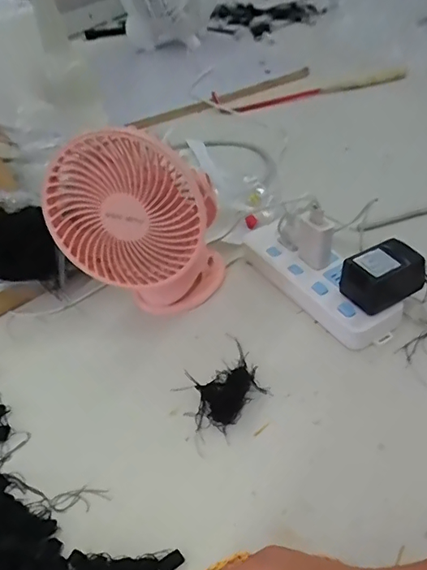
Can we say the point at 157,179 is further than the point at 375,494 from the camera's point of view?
Yes

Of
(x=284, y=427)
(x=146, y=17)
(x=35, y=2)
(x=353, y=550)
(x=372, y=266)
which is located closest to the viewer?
(x=353, y=550)

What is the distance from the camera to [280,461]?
38.0 centimetres

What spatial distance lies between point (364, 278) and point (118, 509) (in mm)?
299

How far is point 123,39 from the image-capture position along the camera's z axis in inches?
49.79

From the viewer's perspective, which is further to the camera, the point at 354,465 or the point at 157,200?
the point at 157,200

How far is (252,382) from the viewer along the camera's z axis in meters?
0.434

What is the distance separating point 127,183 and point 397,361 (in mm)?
297

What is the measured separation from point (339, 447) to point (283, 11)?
56.51 inches

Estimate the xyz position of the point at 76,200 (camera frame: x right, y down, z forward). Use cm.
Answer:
(-11.8, -6.9, 46.6)

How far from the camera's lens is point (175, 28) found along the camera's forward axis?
1207 mm

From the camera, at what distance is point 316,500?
0.354 m

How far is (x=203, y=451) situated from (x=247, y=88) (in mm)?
850

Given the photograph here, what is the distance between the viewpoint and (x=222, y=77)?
109.9cm

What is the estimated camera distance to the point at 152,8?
1.185m

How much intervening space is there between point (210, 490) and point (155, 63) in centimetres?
104.1

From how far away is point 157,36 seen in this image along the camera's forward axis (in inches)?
48.33

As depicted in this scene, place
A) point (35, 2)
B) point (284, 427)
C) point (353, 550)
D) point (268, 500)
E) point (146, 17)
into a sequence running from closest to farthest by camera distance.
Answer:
point (353, 550), point (268, 500), point (284, 427), point (35, 2), point (146, 17)

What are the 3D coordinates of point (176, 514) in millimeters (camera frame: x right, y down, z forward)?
(-30, 183, 361)

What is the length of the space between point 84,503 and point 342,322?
28.4cm

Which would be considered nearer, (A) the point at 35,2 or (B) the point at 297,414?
(B) the point at 297,414

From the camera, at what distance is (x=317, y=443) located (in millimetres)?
387

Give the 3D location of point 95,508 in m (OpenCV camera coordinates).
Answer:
(-0.095, 0.181, 0.376)
